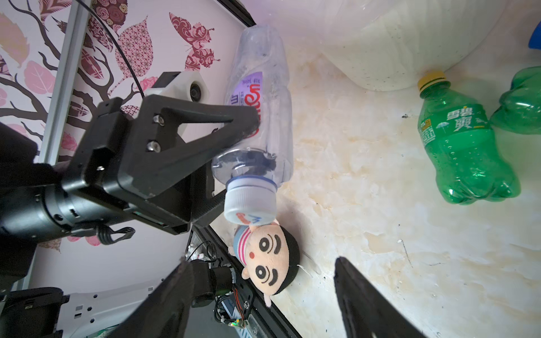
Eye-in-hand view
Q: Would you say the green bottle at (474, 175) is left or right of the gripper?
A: right
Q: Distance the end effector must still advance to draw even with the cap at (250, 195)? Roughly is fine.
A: 3 cm in the pointing direction.
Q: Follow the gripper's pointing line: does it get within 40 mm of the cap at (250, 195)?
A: yes
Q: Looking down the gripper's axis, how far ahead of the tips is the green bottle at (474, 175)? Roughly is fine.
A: 11 cm or so.
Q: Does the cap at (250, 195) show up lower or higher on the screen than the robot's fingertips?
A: The cap at (250, 195) is higher in the camera image.
